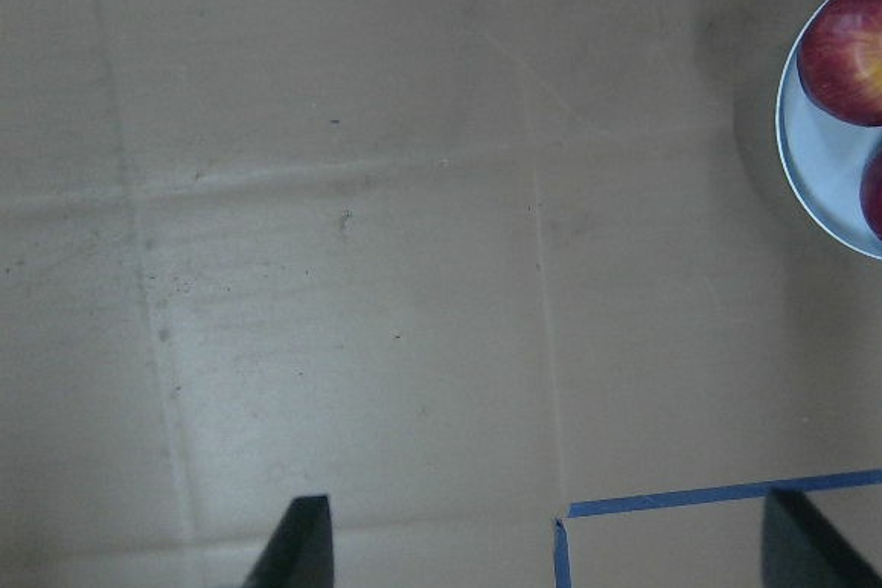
Should the hand be moved left or right to match up with the plate near column 824, row 151?
Answer:
right
In gripper-forward terms, how far away is the plate near column 824, row 151 from the tips?
Answer:
28.8 centimeters
